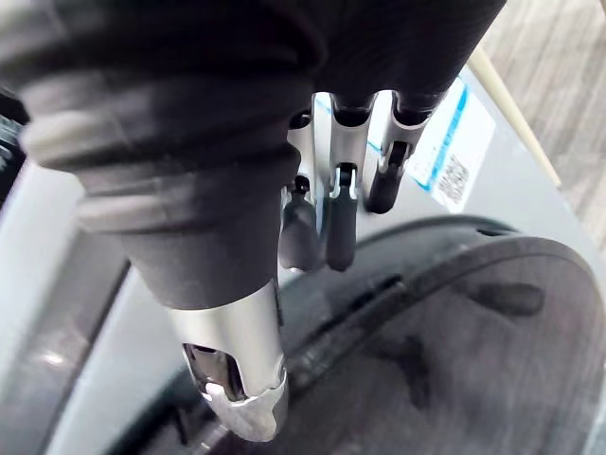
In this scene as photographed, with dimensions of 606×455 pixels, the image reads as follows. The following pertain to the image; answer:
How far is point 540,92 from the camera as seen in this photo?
0.67 m

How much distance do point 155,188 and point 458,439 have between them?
20.2 centimetres

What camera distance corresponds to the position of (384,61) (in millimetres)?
68

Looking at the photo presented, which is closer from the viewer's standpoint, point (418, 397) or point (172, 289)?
point (172, 289)

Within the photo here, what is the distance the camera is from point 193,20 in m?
0.04

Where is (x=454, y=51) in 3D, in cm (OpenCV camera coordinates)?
(3.8, -4.4, 6.8)

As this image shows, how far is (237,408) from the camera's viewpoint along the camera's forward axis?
7.7cm

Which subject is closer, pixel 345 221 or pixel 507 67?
pixel 345 221

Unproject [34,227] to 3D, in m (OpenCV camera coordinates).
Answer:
(-0.108, -0.004, 0.118)

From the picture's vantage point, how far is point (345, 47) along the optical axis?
6.1 cm

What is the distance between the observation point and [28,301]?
0.12 metres

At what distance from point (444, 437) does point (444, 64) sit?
178 millimetres

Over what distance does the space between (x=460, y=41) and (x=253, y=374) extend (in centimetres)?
9.4

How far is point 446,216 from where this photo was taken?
0.21 metres

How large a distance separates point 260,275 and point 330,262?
0.07 meters

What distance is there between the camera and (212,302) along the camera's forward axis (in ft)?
0.21

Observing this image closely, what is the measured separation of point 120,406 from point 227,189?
0.13m

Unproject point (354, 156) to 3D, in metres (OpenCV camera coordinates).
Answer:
(0.027, -0.036, 0.127)

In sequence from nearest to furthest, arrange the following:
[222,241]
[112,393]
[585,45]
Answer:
[222,241], [112,393], [585,45]

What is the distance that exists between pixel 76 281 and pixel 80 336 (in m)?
0.02

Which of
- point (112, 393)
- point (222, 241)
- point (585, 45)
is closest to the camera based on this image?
point (222, 241)

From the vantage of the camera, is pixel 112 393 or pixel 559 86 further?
pixel 559 86

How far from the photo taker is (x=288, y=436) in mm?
130
